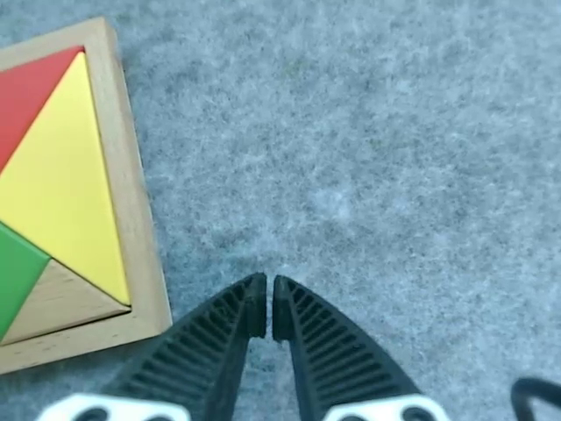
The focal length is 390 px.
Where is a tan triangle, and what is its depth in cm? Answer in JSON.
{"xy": [63, 302], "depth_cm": 13.5}
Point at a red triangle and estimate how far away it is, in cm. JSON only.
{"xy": [28, 83], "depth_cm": 14.9}
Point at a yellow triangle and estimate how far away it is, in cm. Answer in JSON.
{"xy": [55, 197], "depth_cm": 14.1}
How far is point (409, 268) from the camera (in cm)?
13.5
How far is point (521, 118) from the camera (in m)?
0.138
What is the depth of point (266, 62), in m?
0.151
